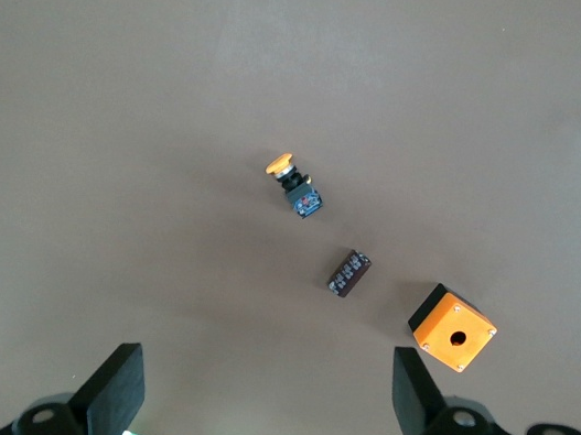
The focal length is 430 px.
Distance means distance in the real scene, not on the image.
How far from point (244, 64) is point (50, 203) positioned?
31.8 cm

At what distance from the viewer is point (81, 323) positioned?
619mm

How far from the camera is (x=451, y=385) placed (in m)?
0.641

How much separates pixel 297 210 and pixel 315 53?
7.77 inches

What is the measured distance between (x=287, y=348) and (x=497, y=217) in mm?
348

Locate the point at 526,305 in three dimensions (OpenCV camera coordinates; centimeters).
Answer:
(33.9, 12.7, 60.6)

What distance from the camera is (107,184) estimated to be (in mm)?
565

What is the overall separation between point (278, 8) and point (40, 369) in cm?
60.9

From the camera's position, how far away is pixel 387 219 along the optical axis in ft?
1.883

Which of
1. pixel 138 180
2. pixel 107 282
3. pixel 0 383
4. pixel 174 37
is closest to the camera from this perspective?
pixel 174 37

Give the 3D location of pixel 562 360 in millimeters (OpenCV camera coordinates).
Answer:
(406, 214, 629)

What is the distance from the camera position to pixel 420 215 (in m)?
0.572

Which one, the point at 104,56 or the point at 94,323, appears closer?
the point at 104,56

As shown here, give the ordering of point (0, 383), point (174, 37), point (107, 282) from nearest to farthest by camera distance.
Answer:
point (174, 37) < point (107, 282) < point (0, 383)

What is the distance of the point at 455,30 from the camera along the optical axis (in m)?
0.508

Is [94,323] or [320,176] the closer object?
[320,176]

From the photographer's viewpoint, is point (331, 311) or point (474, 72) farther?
point (331, 311)

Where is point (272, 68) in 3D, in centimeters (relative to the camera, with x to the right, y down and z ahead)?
(-2.2, -18.5, 52.4)

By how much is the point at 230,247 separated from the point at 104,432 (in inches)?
18.30

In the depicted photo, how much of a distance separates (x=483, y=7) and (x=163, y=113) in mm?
417

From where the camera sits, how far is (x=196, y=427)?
0.664 meters

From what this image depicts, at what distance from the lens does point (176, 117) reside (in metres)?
0.541

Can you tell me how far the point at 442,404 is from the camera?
0.379 feet
